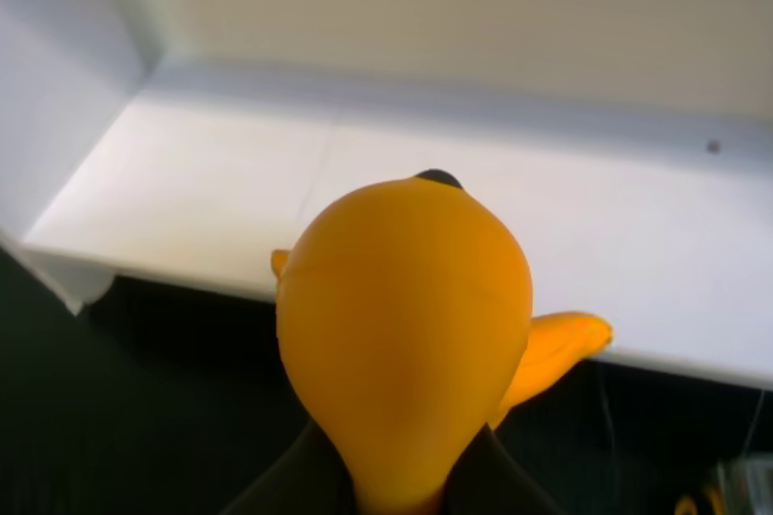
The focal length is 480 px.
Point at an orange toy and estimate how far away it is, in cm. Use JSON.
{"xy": [416, 347], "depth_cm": 7.1}
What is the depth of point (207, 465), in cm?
29.6
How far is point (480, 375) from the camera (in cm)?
7.3
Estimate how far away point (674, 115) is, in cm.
32.9
